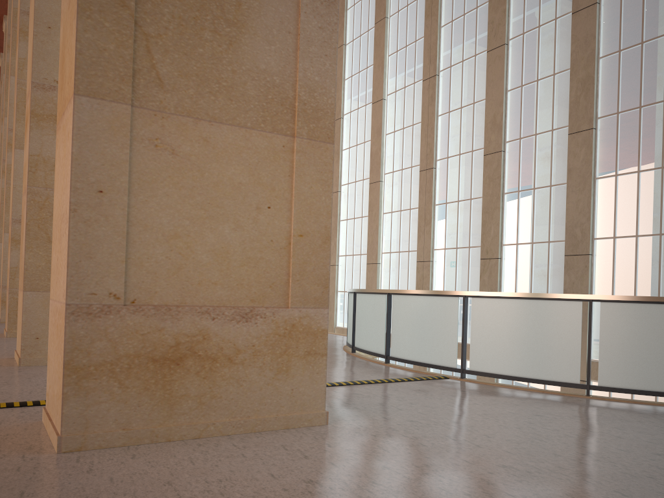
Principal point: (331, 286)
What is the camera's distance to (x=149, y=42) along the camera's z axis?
19.9 feet

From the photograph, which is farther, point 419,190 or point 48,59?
point 419,190

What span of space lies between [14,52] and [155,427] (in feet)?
73.6

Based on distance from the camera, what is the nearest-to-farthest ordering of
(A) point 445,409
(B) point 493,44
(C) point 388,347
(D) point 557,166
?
1. (A) point 445,409
2. (C) point 388,347
3. (D) point 557,166
4. (B) point 493,44

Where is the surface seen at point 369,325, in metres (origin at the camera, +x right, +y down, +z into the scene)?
(0.95, 0.97, 14.44)

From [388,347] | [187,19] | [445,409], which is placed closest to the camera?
[187,19]

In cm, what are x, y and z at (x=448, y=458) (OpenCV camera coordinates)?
(119, 176, 588)

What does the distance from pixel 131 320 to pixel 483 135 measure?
16413 mm

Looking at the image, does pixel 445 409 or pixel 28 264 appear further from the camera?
pixel 28 264

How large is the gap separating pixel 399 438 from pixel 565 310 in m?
5.03

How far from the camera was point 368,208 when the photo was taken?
25.0 m

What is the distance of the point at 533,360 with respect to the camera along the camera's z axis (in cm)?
1046

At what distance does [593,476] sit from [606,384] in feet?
16.0

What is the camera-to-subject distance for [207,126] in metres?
6.39

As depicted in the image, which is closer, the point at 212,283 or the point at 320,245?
the point at 212,283

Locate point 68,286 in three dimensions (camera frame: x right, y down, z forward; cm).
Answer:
(-259, 0, 564)

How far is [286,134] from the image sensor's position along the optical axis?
691cm

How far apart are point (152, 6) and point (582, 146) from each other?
1354cm

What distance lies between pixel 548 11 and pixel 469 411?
1445cm

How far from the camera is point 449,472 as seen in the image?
541 centimetres

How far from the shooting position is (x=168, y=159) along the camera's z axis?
6170 millimetres

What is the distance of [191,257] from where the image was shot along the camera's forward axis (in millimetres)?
6310

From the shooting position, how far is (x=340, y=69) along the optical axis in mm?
27460
